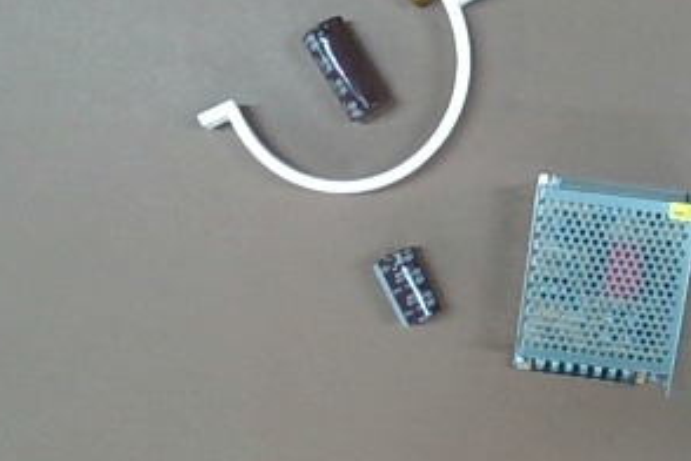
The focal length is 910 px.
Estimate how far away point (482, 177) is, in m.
0.601
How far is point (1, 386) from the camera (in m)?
0.642
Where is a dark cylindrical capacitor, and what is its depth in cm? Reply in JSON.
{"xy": [344, 64], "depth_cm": 56.6}
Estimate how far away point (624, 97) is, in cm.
58.7
